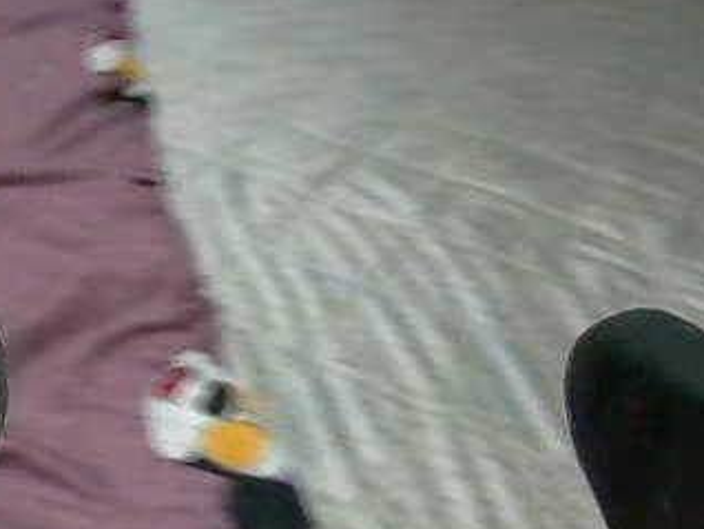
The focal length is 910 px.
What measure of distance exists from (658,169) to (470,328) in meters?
0.338

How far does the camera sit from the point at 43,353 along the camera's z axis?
20.80 inches

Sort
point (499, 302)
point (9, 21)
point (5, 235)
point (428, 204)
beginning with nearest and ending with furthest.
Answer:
1. point (5, 235)
2. point (499, 302)
3. point (428, 204)
4. point (9, 21)

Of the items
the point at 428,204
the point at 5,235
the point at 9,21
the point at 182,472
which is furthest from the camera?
the point at 9,21

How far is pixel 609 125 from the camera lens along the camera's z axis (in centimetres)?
96.0

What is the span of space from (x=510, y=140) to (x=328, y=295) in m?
0.322

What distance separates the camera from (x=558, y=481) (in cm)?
55.9

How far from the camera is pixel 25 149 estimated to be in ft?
2.328

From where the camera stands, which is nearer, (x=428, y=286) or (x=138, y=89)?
(x=428, y=286)

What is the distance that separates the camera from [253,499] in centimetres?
48.3

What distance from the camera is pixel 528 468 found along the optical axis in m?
0.563

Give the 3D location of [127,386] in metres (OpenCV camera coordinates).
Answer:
(-0.135, 0.073, 0.527)

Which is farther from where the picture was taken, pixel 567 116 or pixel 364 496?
pixel 567 116

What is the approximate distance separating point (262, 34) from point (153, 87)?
0.185 m

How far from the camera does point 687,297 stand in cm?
73.6

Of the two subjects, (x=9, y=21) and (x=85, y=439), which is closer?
(x=85, y=439)

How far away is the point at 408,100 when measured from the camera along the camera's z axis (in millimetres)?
937

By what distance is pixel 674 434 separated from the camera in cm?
8.5

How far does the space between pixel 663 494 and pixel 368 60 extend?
94.8cm

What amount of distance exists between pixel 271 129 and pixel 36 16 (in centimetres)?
27.5

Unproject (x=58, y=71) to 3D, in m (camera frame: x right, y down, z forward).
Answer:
(-0.269, -0.177, 0.804)

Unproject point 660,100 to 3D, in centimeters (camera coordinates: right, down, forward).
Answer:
(32.6, -17.4, 102.4)
